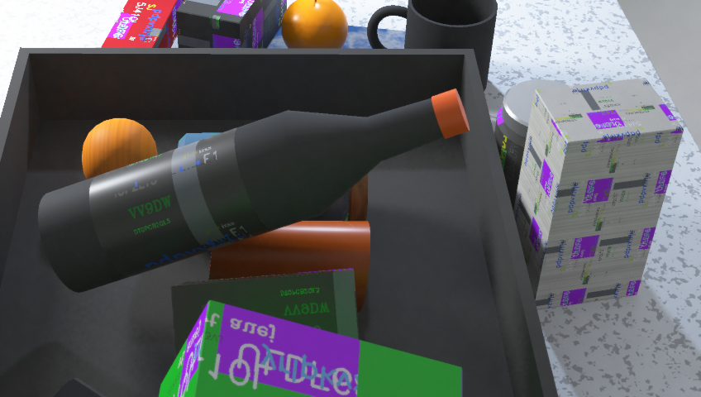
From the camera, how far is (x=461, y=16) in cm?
114.0

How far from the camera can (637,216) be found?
87.3 centimetres

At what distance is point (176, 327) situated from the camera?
76.6 cm

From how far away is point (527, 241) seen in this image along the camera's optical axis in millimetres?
907

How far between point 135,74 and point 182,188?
27.8cm

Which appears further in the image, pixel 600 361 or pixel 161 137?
pixel 161 137

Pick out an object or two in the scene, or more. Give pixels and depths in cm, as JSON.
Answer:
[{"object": "box", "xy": [593, 188], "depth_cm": 84.3}]

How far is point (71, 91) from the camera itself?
41.34 inches

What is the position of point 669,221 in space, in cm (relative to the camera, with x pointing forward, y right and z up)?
(100.3, 27.1, -1.9)

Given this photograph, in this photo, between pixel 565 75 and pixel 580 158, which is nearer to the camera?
pixel 580 158

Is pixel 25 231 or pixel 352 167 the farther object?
pixel 25 231

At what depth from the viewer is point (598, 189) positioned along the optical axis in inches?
33.25

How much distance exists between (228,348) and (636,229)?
0.389 meters

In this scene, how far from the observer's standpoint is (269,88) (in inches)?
41.74

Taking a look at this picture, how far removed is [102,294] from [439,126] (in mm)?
303

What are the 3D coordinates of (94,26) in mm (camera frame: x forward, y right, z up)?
(1195, -260, 175)

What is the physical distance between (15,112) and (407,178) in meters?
0.334

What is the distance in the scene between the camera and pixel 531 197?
88.7 cm
